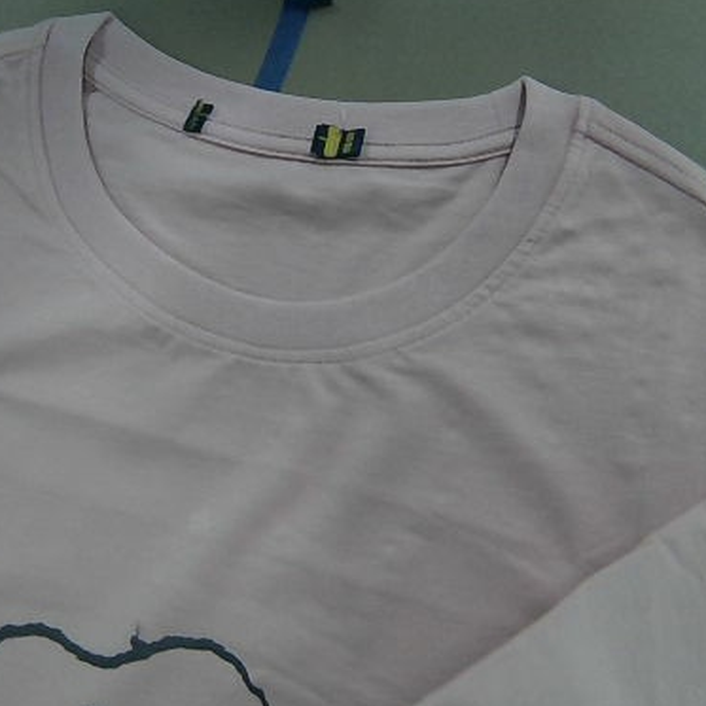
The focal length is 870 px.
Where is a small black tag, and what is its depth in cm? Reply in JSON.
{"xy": [334, 142], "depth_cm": 29.5}
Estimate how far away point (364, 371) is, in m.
0.271
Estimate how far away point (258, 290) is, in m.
0.285
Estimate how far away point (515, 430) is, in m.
0.258
